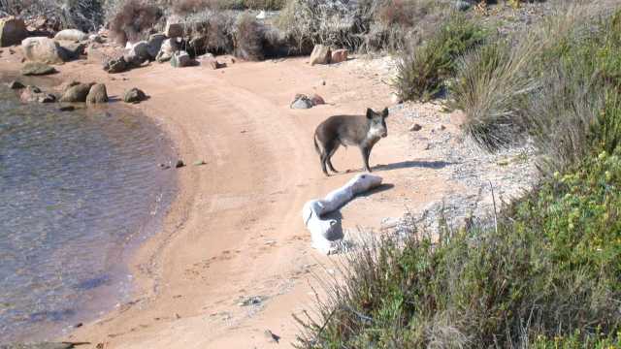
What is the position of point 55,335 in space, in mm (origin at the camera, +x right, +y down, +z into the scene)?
(-2649, 1680, 8906)

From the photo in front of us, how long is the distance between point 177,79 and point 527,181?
11625 millimetres

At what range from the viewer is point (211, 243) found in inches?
434

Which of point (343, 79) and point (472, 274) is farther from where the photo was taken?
point (343, 79)

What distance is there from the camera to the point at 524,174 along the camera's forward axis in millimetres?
11047

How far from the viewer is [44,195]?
13.1m

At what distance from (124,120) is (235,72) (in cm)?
341

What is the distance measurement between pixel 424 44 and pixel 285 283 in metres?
7.89

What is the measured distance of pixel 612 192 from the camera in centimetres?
734

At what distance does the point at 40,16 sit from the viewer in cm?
2720

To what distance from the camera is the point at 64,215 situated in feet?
40.2

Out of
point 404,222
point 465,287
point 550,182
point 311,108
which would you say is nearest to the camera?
point 465,287

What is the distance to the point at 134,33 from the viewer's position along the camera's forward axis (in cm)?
2362

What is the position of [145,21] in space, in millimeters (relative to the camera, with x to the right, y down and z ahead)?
(-4576, -4227, 23688)

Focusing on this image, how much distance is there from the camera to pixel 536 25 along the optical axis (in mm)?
14156

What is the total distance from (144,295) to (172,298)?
1.44ft

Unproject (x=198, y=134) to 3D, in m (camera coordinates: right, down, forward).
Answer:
(-2.13, -0.76, 16.27)

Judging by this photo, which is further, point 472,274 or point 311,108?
point 311,108

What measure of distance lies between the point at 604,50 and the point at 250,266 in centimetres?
575

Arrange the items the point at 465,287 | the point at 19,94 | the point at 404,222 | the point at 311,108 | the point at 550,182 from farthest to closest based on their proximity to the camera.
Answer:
1. the point at 19,94
2. the point at 311,108
3. the point at 404,222
4. the point at 550,182
5. the point at 465,287

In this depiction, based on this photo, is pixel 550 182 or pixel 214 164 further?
pixel 214 164

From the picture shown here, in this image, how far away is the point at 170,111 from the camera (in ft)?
59.6

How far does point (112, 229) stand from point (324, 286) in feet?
18.0
